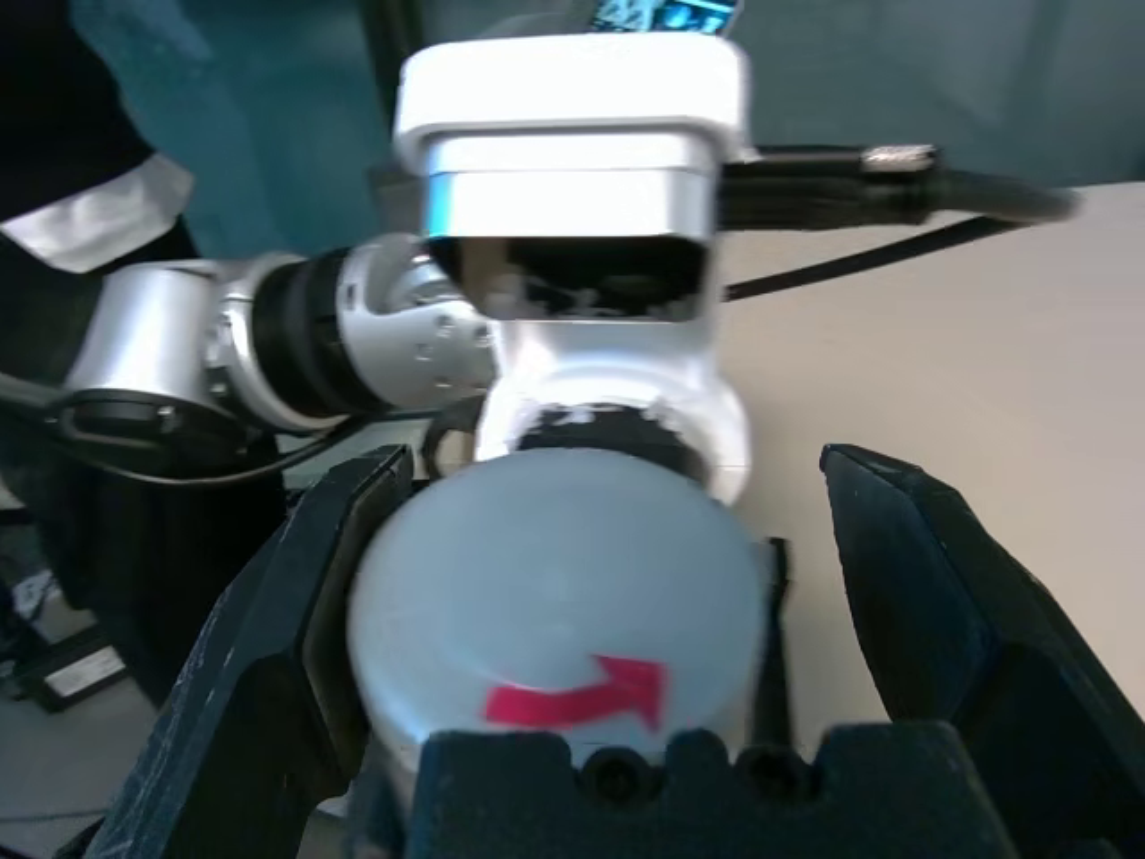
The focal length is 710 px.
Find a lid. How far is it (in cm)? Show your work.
Position in the image: (557, 593)
Edge pixels: (352, 657), (770, 570)
Apparent size = √((770 - 352)² + (657 - 570)²) = 427 px
True size ≈ 5.6 cm
Depth = focal length · true size / apparent size = 710 · 5.6 / 427 = 9.3 cm
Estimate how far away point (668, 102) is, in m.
0.095
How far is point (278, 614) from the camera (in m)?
0.079
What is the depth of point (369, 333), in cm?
21.5
